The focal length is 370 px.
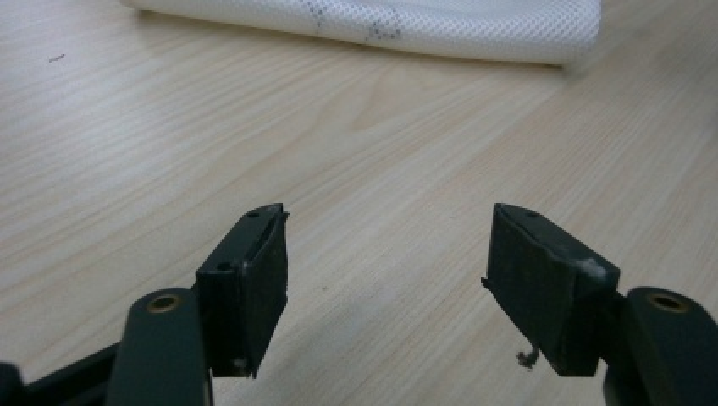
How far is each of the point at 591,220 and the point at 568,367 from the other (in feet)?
0.411

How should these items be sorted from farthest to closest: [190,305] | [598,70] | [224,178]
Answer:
[598,70]
[224,178]
[190,305]

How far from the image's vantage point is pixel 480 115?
0.214m

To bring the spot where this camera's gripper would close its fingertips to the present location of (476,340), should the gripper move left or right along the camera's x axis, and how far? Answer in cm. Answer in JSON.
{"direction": "right", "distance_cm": 3.4}

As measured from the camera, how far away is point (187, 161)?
17.2cm

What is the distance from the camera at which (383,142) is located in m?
0.192

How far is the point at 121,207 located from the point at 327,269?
0.092 m

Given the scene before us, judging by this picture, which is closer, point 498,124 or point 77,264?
point 77,264

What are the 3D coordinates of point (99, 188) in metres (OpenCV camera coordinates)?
(-0.113, -0.006, 0.158)

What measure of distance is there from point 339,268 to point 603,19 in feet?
1.067

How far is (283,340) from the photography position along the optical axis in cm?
12.8

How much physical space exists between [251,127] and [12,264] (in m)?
0.110

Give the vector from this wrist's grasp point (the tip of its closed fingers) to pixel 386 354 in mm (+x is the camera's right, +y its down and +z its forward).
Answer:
(0, 46, 15)

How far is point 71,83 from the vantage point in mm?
197

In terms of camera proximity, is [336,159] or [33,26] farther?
[33,26]

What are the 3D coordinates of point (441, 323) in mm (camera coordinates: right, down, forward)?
(31, 45, 137)

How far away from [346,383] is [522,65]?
234 mm

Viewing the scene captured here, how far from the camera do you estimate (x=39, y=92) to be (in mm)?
191

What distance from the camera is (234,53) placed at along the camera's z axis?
227 mm

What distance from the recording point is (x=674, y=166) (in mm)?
203

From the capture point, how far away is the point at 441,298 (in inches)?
5.64

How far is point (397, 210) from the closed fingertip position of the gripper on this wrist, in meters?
0.054

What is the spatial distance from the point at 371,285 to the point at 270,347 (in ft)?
0.143

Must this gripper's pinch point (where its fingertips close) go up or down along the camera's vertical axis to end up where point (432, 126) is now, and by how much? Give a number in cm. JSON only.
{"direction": "up", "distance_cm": 5.0}

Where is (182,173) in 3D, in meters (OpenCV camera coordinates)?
(-0.081, -0.014, 0.168)

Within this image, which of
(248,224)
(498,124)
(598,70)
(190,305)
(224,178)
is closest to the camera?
(190,305)

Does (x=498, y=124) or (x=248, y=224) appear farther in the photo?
(x=498, y=124)
